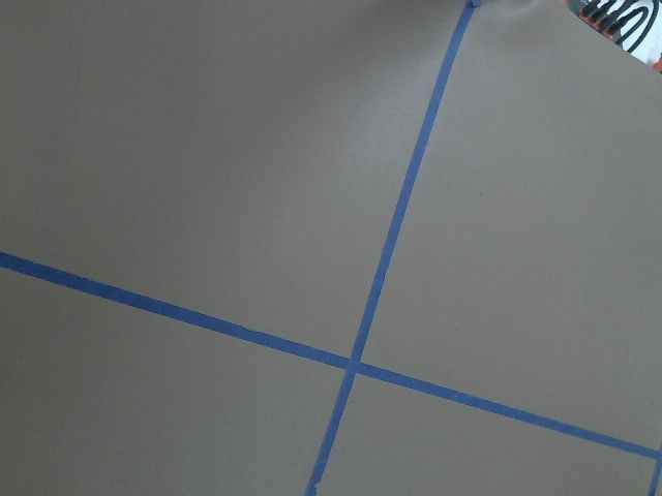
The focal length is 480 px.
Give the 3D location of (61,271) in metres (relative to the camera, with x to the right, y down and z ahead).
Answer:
(-0.191, 0.015, 0.339)

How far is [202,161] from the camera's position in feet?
1.216

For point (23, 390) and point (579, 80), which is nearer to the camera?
point (23, 390)

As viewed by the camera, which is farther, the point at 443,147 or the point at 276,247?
the point at 443,147

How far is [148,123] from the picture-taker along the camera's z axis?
358 mm

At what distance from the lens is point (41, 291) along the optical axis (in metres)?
0.335

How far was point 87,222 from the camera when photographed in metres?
0.345

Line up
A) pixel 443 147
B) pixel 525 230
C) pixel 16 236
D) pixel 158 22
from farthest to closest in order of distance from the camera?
pixel 525 230
pixel 443 147
pixel 158 22
pixel 16 236

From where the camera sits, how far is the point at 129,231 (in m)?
0.354

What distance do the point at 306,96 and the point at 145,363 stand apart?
245 mm

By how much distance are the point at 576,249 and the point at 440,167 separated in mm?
177

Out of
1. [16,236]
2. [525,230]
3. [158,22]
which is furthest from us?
[525,230]

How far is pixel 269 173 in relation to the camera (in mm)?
388

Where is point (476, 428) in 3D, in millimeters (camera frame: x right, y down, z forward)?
(136, 168, 453)

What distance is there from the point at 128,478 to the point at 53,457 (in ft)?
0.178

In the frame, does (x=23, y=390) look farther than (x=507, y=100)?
No

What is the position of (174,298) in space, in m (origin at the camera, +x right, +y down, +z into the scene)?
(-0.119, 0.036, 0.364)

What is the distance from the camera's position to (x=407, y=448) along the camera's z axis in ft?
1.407

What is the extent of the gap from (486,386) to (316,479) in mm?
180

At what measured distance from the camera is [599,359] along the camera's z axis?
50.3cm

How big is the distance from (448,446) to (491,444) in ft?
0.158

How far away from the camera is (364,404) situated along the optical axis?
0.415 meters

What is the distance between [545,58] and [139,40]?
37.7cm
